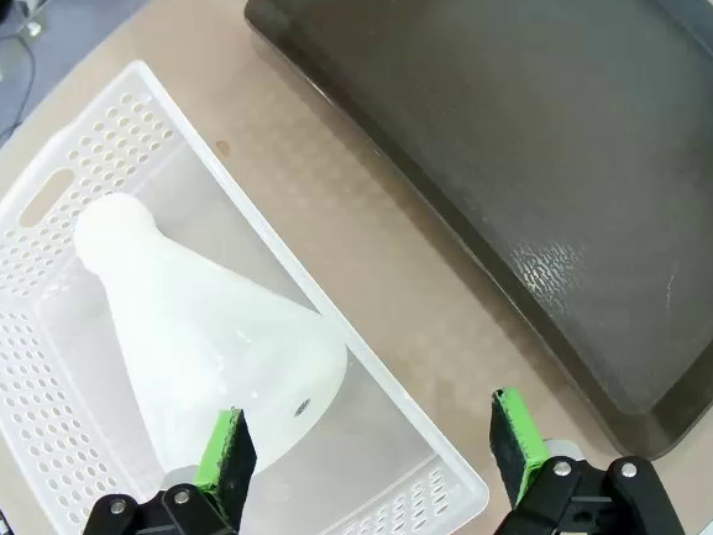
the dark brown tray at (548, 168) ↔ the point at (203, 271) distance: 19.8 cm
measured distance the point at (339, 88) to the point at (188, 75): 11.8 cm
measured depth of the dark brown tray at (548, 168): 24.3 cm
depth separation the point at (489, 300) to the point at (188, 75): 5.5 cm
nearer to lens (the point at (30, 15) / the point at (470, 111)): The point at (470, 111)
